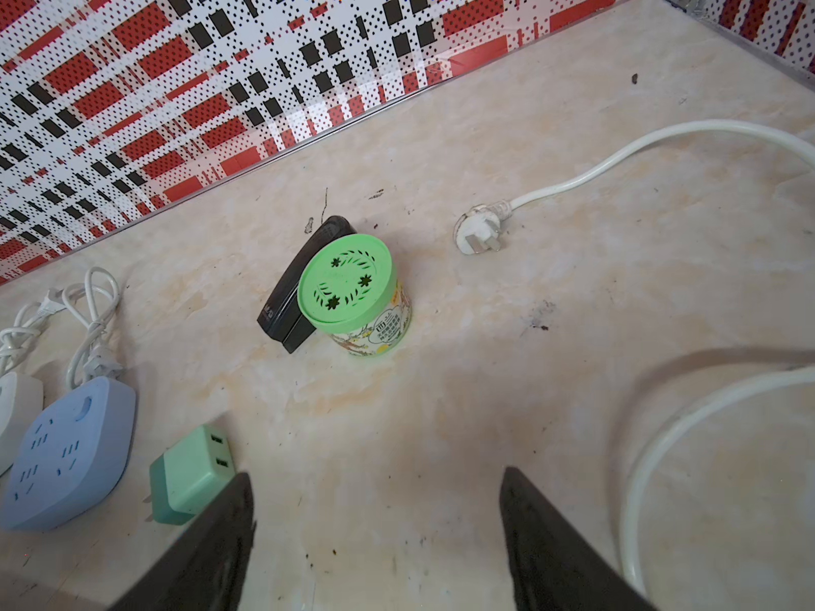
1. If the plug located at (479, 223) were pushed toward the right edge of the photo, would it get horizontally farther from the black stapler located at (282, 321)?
yes
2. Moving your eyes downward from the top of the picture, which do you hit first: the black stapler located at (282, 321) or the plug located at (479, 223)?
the plug
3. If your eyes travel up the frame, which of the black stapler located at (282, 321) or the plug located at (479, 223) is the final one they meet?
the plug
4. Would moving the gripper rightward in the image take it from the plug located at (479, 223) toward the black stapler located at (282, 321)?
no
